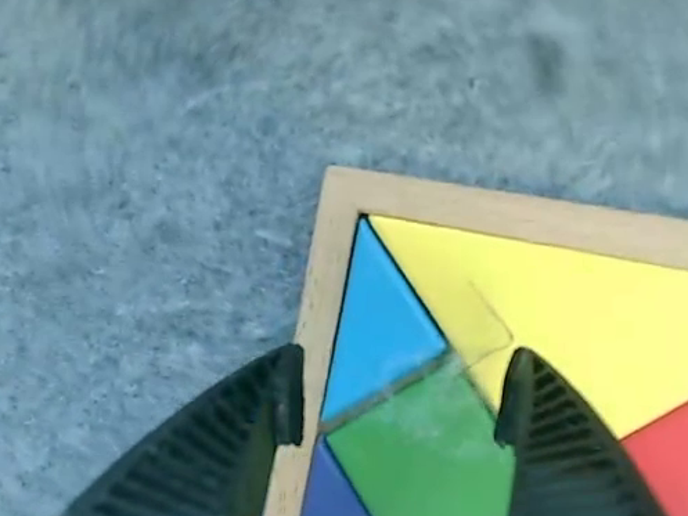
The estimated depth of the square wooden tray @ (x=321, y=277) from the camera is 14.7cm.
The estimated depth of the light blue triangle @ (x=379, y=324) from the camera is 14.2cm.
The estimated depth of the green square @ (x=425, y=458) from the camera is 13.9cm.
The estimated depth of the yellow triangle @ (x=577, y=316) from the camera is 13.1cm.
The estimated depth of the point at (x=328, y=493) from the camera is 14.6cm.
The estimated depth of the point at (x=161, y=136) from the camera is 16.4cm.
